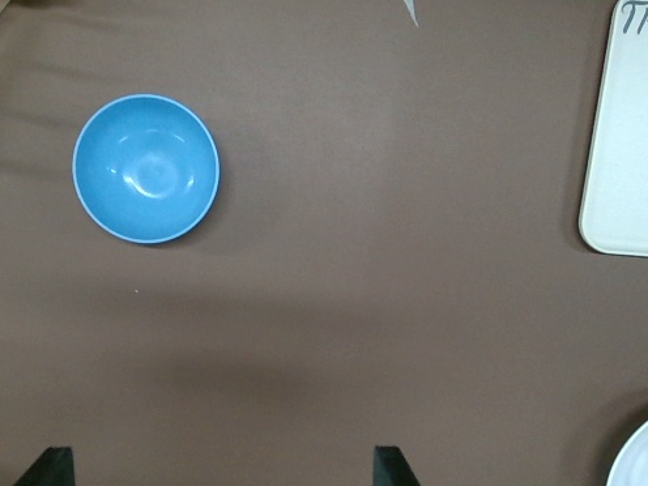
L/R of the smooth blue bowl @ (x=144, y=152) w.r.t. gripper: left
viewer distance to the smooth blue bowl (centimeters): 49.4
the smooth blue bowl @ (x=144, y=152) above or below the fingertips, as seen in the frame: above
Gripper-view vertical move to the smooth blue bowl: up
